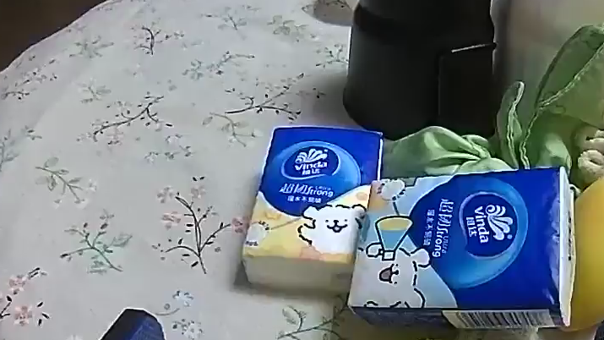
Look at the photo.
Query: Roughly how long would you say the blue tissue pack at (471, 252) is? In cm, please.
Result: 7.5 centimeters
